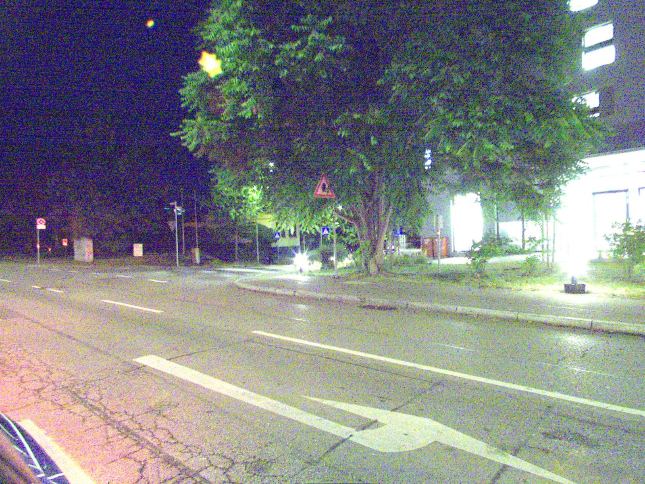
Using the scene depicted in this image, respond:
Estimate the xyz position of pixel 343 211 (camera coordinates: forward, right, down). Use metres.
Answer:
(14.98, 0.81, -1.10)

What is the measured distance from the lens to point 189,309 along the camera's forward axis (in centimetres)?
879

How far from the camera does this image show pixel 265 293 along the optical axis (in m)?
11.4

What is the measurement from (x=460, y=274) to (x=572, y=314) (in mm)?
6626

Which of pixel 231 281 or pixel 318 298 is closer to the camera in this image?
pixel 318 298

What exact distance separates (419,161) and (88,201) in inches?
1037

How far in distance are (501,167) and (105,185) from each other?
98.2ft

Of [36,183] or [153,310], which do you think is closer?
[153,310]

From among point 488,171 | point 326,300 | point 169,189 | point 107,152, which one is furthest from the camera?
point 169,189

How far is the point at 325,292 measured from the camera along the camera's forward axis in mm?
10084

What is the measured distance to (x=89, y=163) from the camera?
30.5 m

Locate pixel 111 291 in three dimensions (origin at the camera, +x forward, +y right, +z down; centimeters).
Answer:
(1269, -645, 147)

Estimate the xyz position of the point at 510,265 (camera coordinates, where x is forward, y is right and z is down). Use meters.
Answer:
(14.62, 7.02, 0.87)

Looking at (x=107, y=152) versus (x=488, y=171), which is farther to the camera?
(x=107, y=152)

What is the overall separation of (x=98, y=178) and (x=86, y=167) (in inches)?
179

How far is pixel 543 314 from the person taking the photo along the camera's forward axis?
6.62m

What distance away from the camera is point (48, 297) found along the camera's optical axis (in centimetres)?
1145

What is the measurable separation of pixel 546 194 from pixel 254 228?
32.9 m

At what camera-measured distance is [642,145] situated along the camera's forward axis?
47.1ft

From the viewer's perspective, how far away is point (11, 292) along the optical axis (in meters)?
13.1

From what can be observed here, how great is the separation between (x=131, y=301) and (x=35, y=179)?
34283 mm

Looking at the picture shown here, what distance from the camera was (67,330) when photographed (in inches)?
274

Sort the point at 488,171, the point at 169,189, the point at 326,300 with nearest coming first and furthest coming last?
the point at 326,300, the point at 488,171, the point at 169,189
